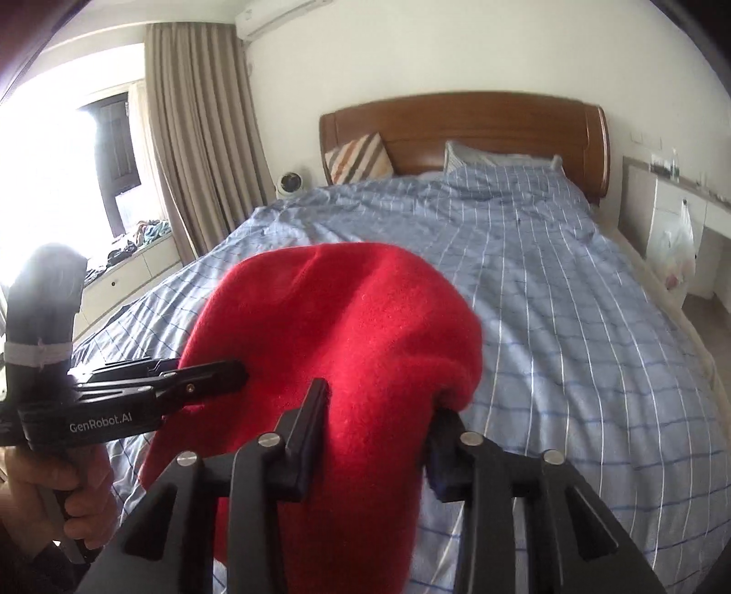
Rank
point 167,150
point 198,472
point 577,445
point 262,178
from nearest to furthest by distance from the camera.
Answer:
point 198,472 < point 577,445 < point 167,150 < point 262,178

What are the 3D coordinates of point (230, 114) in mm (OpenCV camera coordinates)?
(-1145, -1650, 1679)

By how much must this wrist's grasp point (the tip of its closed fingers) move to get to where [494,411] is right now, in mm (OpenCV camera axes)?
(138, 72, 148)

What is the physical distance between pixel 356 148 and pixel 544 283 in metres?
1.48

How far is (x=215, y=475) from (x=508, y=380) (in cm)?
32.7

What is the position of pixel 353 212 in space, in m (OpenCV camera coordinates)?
(-0.062, -0.398, 1.052)

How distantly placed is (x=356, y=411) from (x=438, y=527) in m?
0.20

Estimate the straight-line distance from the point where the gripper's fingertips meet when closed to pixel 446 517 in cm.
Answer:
17.1

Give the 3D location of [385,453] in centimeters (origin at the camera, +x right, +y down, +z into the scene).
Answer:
(0.5, 4.2, 7.7)

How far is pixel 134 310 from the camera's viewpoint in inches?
25.48

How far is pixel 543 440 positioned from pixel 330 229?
874 millimetres

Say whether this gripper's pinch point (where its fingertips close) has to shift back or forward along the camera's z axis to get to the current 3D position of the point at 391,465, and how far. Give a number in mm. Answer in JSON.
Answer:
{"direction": "back", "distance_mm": 54}

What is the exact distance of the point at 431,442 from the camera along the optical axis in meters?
0.08

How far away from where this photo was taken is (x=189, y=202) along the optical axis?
5.218 feet

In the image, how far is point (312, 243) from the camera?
834 millimetres

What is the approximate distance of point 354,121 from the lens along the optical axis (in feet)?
4.93

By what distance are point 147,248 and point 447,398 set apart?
6.979 feet

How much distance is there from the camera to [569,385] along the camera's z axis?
272mm

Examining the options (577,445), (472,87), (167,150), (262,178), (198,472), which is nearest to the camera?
(198,472)

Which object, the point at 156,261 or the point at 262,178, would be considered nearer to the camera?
the point at 156,261

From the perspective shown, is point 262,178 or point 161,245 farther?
point 262,178

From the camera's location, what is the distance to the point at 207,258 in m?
0.87

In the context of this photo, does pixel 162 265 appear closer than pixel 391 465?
No

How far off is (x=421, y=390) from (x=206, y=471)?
72mm

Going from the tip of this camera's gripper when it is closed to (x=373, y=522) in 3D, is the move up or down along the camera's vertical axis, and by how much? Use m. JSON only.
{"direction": "down", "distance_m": 0.025}

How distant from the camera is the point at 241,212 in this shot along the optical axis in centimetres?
203.9

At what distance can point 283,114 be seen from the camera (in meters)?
1.75
